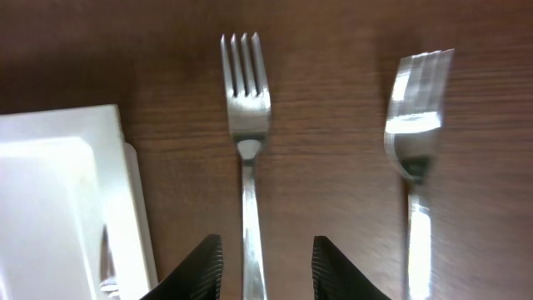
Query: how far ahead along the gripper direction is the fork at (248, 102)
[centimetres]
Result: 8.7 centimetres
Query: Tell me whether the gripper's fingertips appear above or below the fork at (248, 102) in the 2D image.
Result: Below
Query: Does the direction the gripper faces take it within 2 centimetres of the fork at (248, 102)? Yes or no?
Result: No
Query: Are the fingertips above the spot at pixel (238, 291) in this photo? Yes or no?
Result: Yes
